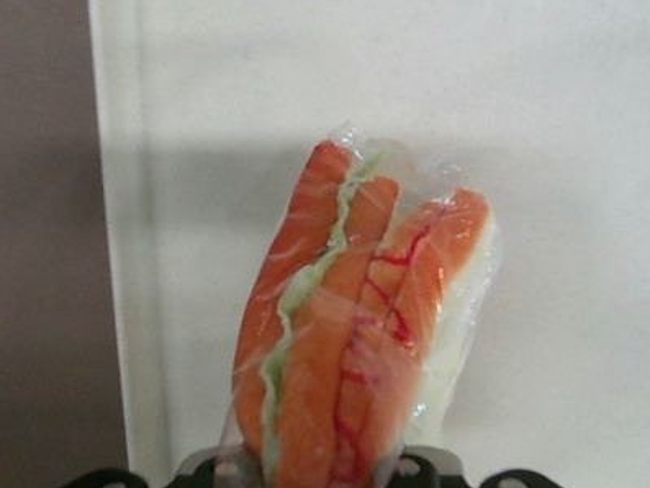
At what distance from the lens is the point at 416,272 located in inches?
5.49

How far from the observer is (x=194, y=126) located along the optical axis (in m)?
0.223

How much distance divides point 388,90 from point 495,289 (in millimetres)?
79

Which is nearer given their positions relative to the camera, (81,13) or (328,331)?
(328,331)

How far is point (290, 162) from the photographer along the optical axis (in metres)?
0.221

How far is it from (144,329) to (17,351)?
0.056 meters

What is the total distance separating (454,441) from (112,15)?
19.3cm

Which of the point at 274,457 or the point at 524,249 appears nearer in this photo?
the point at 274,457

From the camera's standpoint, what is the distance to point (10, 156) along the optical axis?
239mm

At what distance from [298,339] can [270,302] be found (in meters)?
0.015

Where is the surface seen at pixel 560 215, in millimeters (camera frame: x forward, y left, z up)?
(212, -81, 10)

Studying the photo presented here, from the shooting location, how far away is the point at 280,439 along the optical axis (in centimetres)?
11.1

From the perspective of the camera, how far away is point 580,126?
0.203 metres

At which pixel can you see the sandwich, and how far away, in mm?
(354, 339), 123 mm

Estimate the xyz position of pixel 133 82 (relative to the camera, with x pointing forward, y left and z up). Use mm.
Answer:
(221, 65, 55)

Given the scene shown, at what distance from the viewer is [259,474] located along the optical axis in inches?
4.49

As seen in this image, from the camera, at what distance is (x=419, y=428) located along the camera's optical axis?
0.427 ft

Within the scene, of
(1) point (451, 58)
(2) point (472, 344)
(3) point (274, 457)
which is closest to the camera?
(3) point (274, 457)
